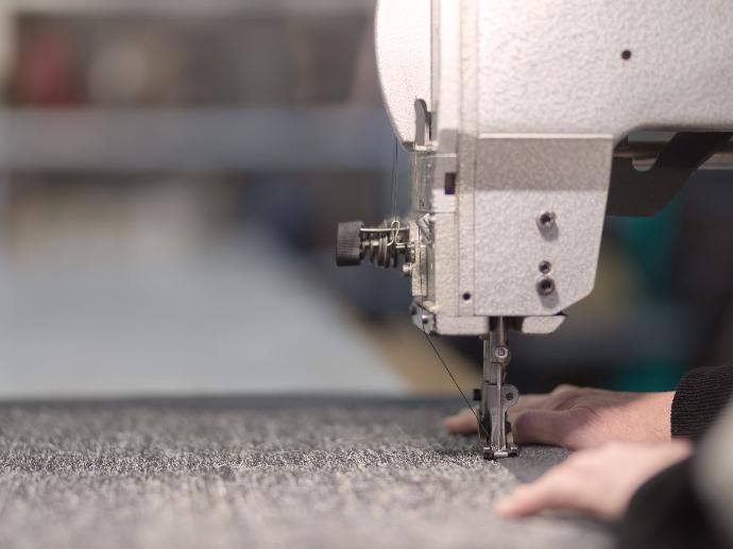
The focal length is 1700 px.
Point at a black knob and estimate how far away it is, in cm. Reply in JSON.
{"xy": [348, 243], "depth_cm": 79.9}
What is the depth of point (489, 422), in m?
0.79
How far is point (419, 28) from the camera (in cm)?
78.3
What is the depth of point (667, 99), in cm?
75.5
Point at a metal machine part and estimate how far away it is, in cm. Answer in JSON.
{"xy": [496, 395], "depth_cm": 77.7}
